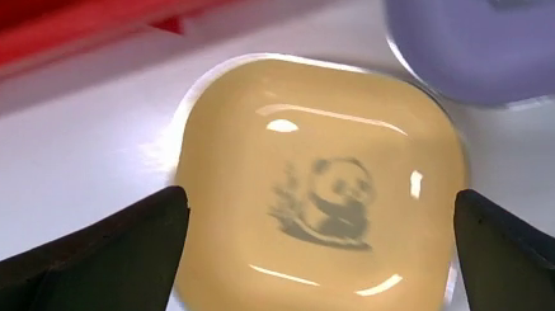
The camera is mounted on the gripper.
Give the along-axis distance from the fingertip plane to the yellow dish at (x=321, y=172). 7.5 centimetres
